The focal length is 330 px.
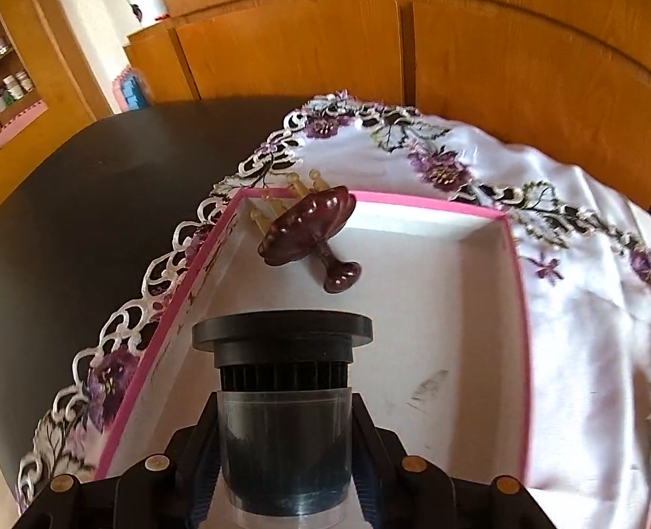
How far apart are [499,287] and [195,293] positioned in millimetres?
187

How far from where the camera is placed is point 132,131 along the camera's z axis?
48.2 cm

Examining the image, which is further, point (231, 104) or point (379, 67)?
point (231, 104)

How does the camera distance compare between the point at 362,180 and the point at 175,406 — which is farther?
the point at 362,180

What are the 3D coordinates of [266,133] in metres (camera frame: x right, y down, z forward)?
(-0.063, -0.155, 0.356)

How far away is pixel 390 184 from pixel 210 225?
15.2 cm

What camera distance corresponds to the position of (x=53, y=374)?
181mm

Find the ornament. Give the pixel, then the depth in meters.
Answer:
[307, 239], 0.184 meters

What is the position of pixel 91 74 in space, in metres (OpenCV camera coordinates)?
(-1.182, -1.099, 1.214)

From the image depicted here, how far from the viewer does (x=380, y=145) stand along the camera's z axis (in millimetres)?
304

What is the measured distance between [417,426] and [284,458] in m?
0.090

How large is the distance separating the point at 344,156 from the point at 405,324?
18.1cm

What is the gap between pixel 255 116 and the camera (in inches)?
15.68

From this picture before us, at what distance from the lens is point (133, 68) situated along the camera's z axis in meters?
0.588

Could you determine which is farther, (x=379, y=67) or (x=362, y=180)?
(x=379, y=67)

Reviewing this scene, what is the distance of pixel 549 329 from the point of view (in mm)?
170

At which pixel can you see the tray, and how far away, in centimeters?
[512,282], 16.5 centimeters

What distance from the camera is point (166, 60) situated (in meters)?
0.488

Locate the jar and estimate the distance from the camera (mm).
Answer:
(284, 405), 82 mm

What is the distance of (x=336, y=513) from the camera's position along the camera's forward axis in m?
0.079
